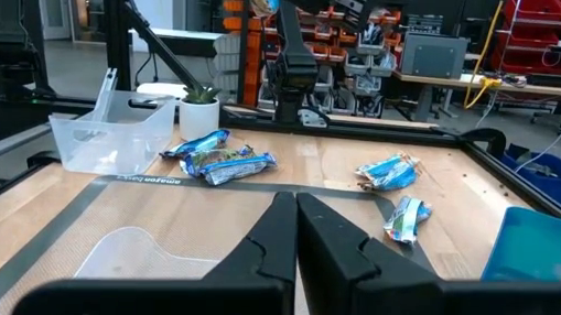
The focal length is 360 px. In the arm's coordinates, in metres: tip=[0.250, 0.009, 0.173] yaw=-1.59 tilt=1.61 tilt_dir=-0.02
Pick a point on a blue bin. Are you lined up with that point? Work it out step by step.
Blue bin: at (549, 249)
Spot straight below the gripper: below the picture
Offset right in the picture ≈ 0.293 m
Offset up in the picture ≈ 0.209 m
Picture right, in the arm's axes = (cos(yaw), sin(yaw)) = (cos(-1.59), sin(-1.59)) = (-0.019, -1.000)
Picture up, in the arm's axes = (-sin(yaw), cos(yaw)) = (1.000, -0.019)
Move = offset right × picture right + offset up × picture up = 0.293 × (-0.019, -1.000) + 0.209 × (1.000, -0.019) = (0.203, -0.297) m
Target = tip + move = (0.250, 0.009) + (0.203, -0.297) = (0.453, -0.288) m
Length of the move = √(0.203² + (-0.297)²) = 0.360 m
Lined up (within 0.02 m)? 0.360 ≥ 0.02, so no
